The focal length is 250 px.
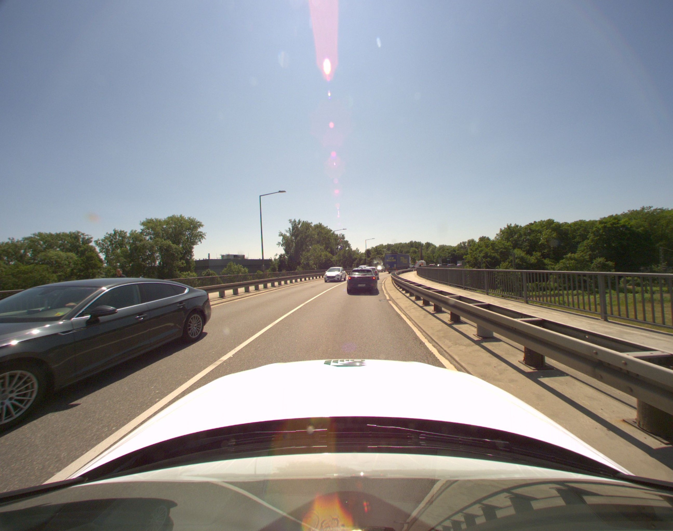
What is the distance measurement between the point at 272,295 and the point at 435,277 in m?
11.4

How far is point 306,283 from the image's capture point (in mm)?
24001

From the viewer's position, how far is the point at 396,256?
1935 inches

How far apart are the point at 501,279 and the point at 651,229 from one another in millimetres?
113084

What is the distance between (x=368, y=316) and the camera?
756cm

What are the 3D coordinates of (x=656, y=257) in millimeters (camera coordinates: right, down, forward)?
(90829, -1866, 72468)

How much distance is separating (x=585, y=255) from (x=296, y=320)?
9103 cm

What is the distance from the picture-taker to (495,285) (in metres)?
9.18

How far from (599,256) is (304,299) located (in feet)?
341

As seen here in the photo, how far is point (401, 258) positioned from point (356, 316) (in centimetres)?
4704

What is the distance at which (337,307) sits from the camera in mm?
9264

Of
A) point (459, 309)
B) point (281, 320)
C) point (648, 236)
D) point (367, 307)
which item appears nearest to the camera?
point (459, 309)

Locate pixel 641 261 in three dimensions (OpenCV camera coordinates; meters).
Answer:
(87.51, -0.73, 73.42)

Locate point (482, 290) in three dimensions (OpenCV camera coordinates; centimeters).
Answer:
(572, 105, 1020)

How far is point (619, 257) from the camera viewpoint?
248ft

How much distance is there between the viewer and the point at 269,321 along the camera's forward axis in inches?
275

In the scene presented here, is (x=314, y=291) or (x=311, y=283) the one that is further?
(x=311, y=283)

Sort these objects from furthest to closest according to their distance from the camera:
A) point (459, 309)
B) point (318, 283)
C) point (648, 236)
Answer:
point (648, 236) > point (318, 283) > point (459, 309)

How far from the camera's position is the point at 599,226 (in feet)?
258

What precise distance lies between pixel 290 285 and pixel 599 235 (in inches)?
3998

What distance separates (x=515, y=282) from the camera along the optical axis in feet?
26.3

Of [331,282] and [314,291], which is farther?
[331,282]

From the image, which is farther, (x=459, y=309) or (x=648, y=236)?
(x=648, y=236)
